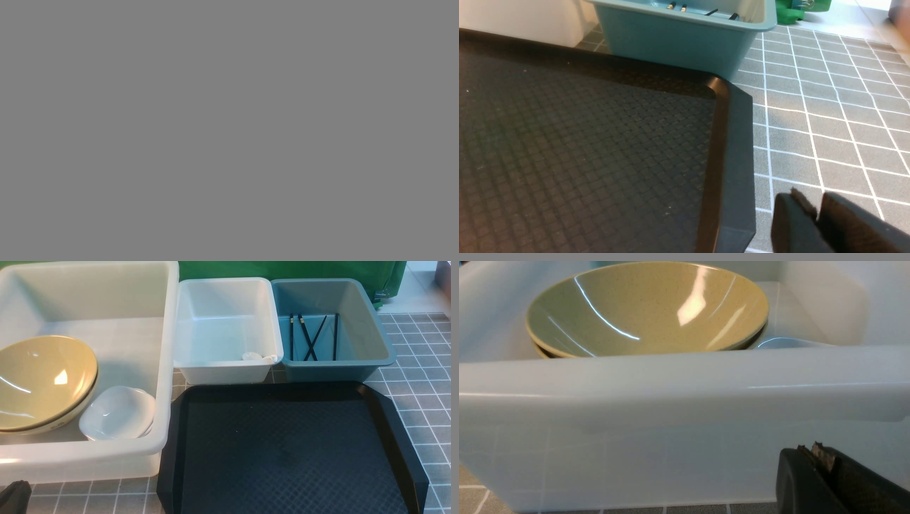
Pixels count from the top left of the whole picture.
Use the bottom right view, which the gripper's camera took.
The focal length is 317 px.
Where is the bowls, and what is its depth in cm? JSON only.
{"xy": [646, 310], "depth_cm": 38.7}
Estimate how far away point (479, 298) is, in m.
0.247
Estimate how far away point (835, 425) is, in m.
0.157
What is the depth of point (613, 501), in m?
0.226
